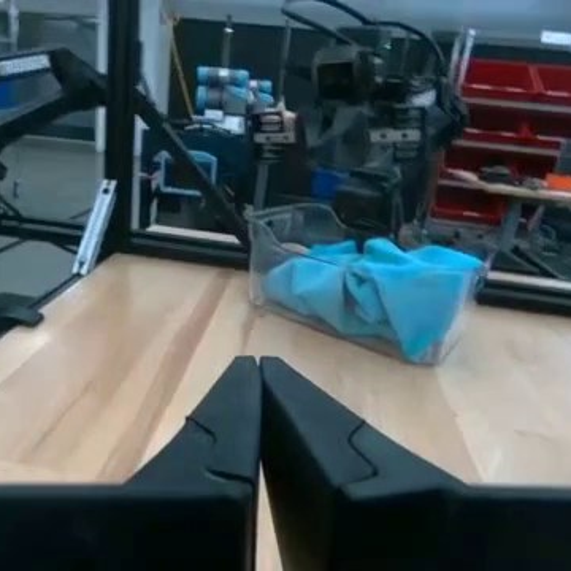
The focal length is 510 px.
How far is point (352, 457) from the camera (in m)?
0.064
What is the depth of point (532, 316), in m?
0.659
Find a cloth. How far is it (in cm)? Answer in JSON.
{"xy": [384, 292], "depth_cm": 50.7}
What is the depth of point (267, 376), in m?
0.093
